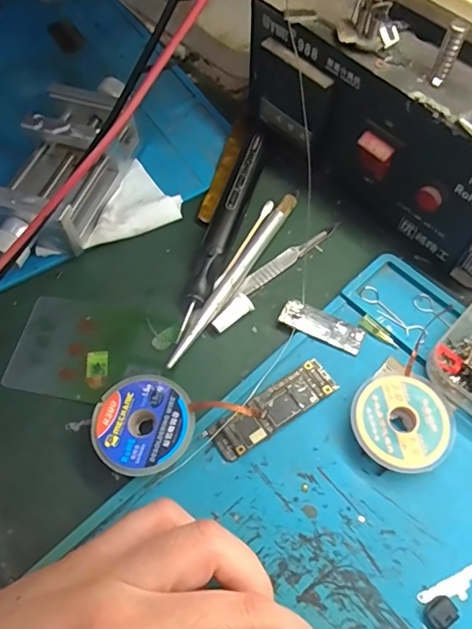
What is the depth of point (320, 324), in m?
0.254
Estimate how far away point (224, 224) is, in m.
0.270
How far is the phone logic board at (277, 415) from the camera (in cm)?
23.5
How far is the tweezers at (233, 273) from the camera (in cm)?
27.0
